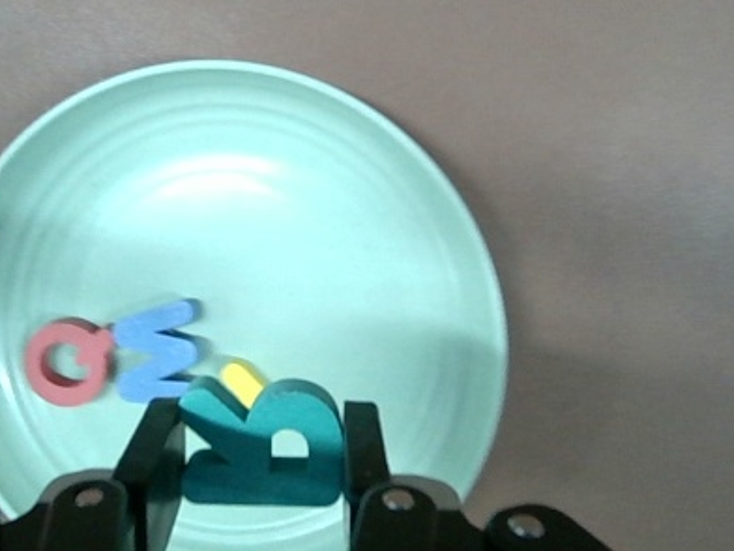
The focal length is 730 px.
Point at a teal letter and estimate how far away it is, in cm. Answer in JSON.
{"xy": [255, 439], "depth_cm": 14.3}
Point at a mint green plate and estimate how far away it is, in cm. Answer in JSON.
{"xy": [321, 199], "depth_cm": 26.6}
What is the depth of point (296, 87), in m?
0.243
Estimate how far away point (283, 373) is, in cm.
27.4
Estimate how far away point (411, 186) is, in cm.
25.1
